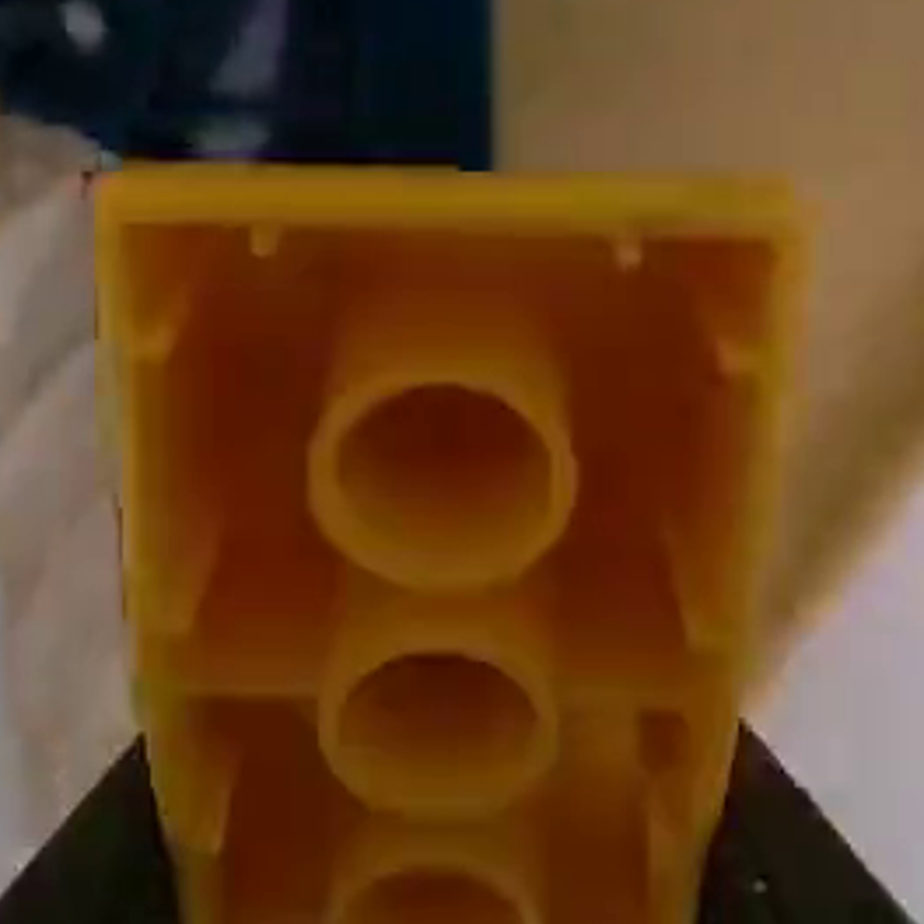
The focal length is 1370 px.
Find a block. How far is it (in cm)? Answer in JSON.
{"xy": [446, 421], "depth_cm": 7.3}
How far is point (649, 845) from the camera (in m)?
0.08
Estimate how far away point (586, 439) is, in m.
0.07
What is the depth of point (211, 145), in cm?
9.0
